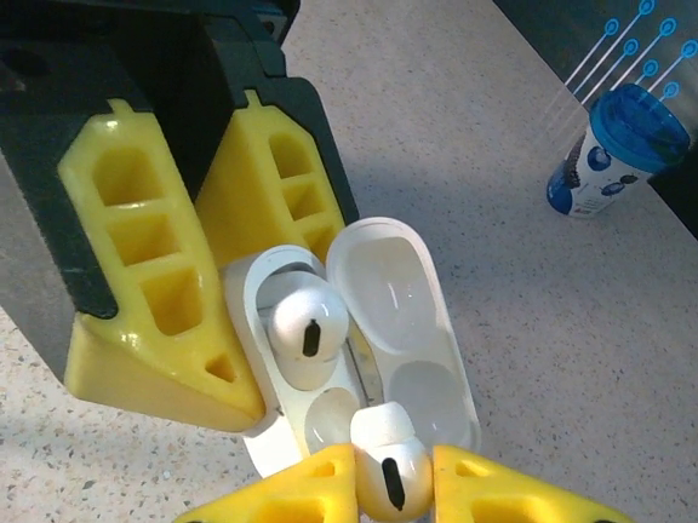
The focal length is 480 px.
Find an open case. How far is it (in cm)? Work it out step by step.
Location: (401, 302)
Opposite edges: (248, 359), (452, 330)
Span in the image = √((452 - 248)² + (359 - 330)²) = 206 px
Actual span ≈ 4.0 cm
Distance from the camera = focal length · actual span / span in the image = 480 · 4.0 / 206 = 9.3 cm
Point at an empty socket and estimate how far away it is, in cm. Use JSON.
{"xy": [330, 425], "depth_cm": 9.5}
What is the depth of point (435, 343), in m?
0.097
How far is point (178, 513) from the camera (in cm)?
24.6
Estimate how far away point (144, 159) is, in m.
0.086
